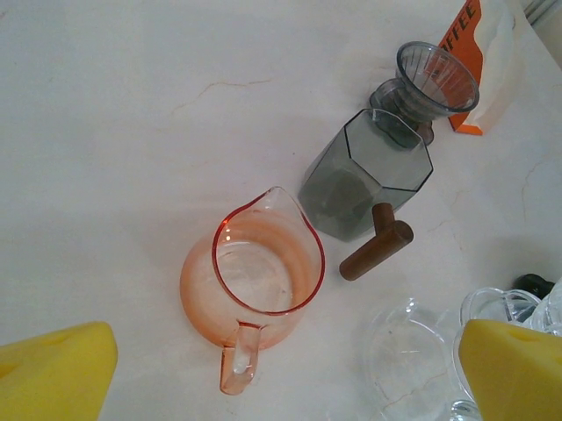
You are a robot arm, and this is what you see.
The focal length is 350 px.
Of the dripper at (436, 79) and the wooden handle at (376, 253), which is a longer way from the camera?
The dripper.
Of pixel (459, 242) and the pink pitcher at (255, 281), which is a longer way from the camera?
Pixel (459, 242).
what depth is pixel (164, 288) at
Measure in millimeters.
272 mm.
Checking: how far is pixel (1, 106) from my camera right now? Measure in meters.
0.297 m.
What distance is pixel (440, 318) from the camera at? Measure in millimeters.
336 mm.
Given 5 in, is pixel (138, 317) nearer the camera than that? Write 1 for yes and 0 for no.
0
